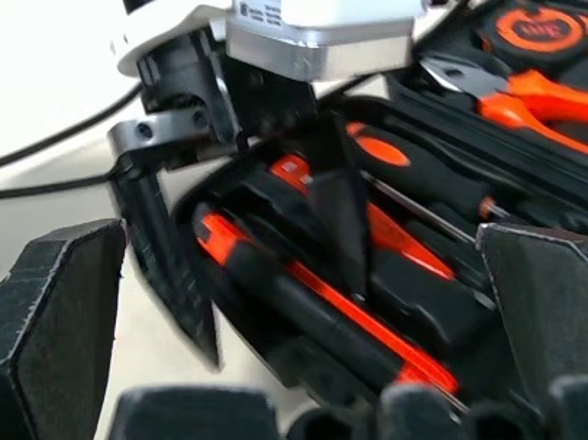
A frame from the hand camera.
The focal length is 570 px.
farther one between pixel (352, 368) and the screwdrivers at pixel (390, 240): The screwdrivers at pixel (390, 240).
